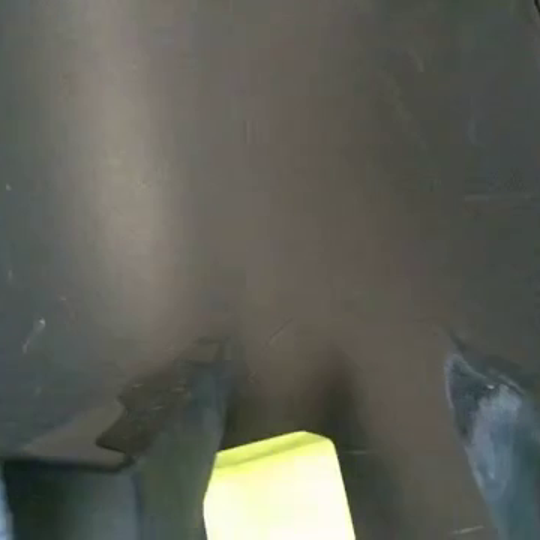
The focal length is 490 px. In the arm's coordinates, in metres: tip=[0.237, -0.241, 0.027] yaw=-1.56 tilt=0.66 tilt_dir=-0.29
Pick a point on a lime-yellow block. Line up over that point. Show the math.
Lime-yellow block: pixel (281, 483)
Going straight down, the gripper lands at: (306, 371)
Error right in the picture ≈ -0.013 m
Error up in the picture ≈ -0.026 m
Picture right, in the arm's axes = (cos(yaw), sin(yaw)) = (cos(-1.56), sin(-1.56)) = (0.011, -1.000)
Picture up, in the arm's axes = (-sin(yaw), cos(yaw)) = (1.000, 0.011)
Move = error right × picture right + error up × picture up = -0.013 × (0.011, -1.000) + (-0.026) × (1.000, 0.011) = (-0.026, 0.013) m
Target = tip + move = (0.237, -0.241) + (-0.026, 0.013) = (0.211, -0.228) m
Distance to move = √((-0.026)² + 0.013²) = 0.029 m
Lined up before moving (within 0.02 m)? 0.029 ≥ 0.02, so no
